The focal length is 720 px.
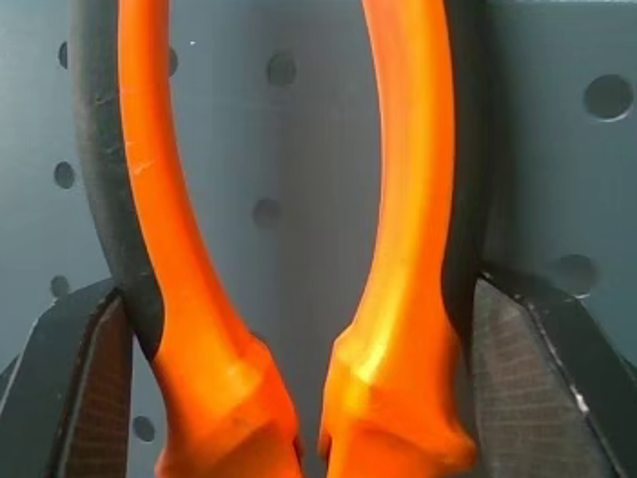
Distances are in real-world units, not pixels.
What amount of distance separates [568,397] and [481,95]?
39mm

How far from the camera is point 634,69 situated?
0.10 metres

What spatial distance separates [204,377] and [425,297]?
29mm

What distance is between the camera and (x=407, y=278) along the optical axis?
0.09m

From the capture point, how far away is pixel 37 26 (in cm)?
14.0

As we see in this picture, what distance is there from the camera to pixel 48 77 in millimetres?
141

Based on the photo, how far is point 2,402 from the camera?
0.07m

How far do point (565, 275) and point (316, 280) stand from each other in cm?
3.9

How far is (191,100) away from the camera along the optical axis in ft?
0.42

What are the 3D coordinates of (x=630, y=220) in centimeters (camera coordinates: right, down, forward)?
(4.3, -0.3, 10.5)

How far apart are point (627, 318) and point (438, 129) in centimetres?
4.3

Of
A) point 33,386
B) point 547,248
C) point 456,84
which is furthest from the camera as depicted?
point 547,248

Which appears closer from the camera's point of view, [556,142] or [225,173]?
[556,142]

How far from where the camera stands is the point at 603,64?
0.335ft

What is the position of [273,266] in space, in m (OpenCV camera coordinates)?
(-0.008, 0.005, 0.127)

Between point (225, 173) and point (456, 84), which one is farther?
point (225, 173)

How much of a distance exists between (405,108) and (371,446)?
4.1cm

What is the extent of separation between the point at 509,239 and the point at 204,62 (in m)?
0.06

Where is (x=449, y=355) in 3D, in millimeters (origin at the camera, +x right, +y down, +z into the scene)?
(16, 14, 91)

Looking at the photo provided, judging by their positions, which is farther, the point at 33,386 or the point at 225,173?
the point at 225,173

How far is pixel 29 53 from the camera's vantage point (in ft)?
0.47

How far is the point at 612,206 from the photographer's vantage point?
106mm

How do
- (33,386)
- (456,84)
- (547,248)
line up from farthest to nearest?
(547,248) > (456,84) > (33,386)
